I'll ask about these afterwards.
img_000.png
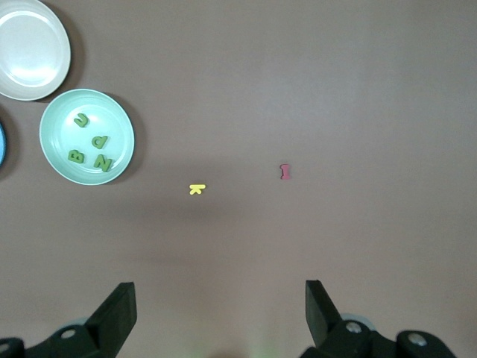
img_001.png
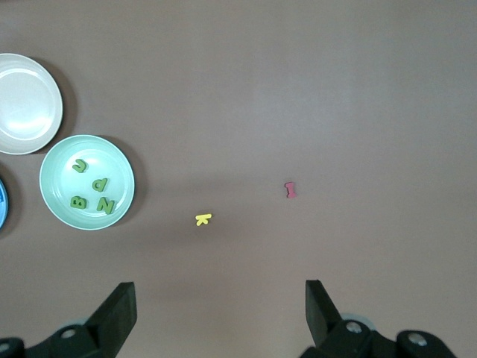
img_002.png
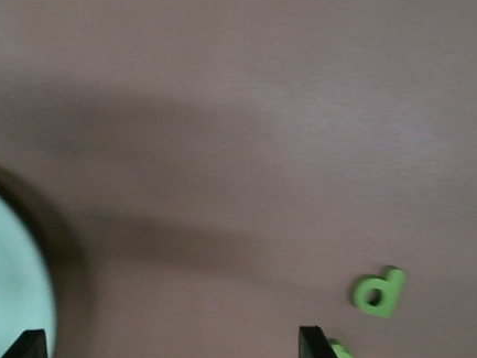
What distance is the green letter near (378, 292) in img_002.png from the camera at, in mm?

277 millimetres

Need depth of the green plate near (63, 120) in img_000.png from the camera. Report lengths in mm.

604 millimetres

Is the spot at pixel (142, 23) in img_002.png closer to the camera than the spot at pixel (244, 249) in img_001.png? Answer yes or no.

yes

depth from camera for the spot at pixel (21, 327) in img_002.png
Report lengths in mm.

261 millimetres

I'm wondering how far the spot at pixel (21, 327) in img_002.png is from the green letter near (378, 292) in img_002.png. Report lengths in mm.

228 millimetres

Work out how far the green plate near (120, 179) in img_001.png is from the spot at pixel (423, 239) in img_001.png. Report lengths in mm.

660 millimetres

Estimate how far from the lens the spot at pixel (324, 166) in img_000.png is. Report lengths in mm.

621 millimetres

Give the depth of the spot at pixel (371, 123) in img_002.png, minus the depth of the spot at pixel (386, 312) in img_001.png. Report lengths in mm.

-376 millimetres

